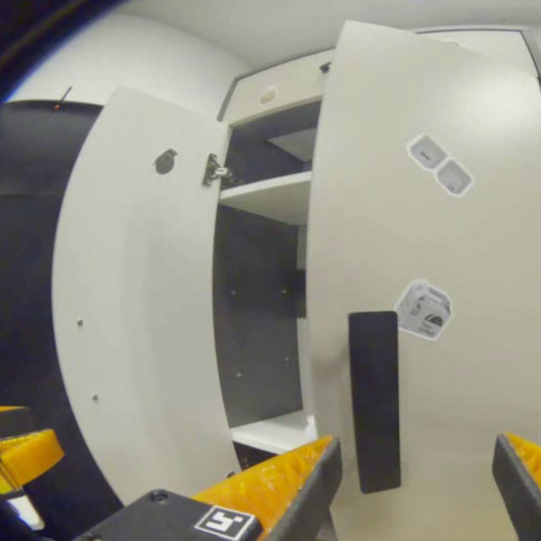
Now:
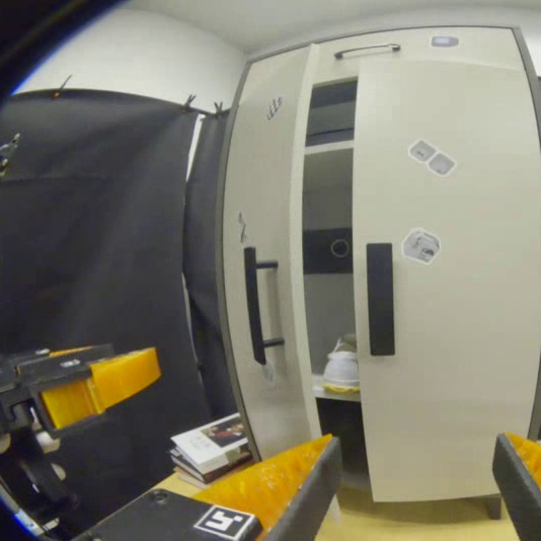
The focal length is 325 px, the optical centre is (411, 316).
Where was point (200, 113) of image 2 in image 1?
hidden
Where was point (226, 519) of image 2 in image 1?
on the gripper
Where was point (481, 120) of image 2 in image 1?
[487, 136]
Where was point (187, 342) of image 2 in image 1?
hidden
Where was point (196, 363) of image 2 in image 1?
hidden
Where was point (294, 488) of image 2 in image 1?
on the gripper
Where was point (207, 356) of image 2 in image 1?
hidden
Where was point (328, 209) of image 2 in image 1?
hidden
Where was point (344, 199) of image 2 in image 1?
hidden
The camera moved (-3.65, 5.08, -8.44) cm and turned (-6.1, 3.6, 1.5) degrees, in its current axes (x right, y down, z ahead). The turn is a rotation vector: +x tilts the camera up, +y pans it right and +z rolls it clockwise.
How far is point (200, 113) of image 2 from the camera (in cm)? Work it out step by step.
Same point in image 1: hidden, so can't triangulate
Depth ≈ 89.5 cm
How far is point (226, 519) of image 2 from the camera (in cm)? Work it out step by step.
Same point in image 1: it moves with the camera, so can't triangulate
Depth ≈ 6.3 cm
